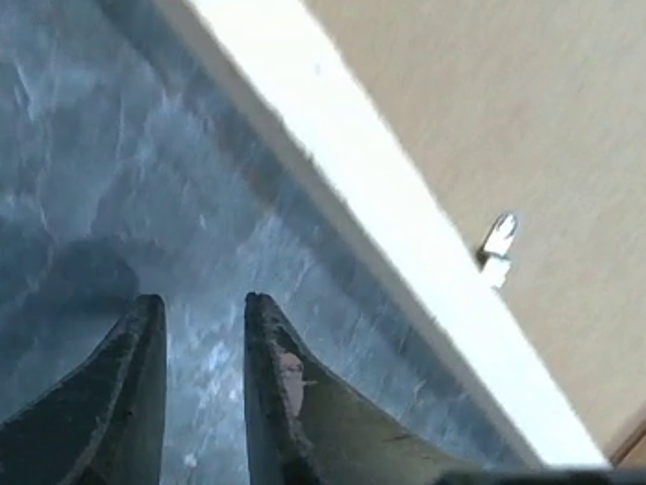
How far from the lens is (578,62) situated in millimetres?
177

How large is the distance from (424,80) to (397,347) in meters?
0.071

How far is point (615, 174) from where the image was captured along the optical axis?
20.2 cm

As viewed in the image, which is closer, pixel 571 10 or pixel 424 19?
pixel 424 19

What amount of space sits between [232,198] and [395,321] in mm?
60

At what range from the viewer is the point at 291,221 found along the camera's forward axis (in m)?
0.163

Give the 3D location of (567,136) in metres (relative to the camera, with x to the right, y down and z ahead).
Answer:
(0.053, -0.024, 0.185)

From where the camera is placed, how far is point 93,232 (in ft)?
0.452

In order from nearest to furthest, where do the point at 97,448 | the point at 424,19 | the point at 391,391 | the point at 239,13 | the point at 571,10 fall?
the point at 97,448 → the point at 239,13 → the point at 424,19 → the point at 571,10 → the point at 391,391

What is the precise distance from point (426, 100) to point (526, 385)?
3.62 inches

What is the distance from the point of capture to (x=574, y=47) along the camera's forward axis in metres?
0.174

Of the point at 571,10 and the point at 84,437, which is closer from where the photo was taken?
the point at 84,437

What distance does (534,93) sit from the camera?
6.81 inches

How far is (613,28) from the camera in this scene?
17.9 cm

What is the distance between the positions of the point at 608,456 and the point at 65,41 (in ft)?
0.696

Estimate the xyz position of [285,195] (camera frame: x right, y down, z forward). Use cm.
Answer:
(-0.8, -0.9, 15.9)

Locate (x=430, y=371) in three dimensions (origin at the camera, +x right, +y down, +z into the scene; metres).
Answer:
(0.026, 0.033, 0.211)

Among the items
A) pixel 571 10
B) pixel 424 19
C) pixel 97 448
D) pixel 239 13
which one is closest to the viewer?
pixel 97 448

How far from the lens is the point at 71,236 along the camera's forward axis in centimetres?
13.6

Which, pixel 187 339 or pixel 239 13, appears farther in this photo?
pixel 187 339

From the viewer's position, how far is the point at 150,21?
0.418 feet
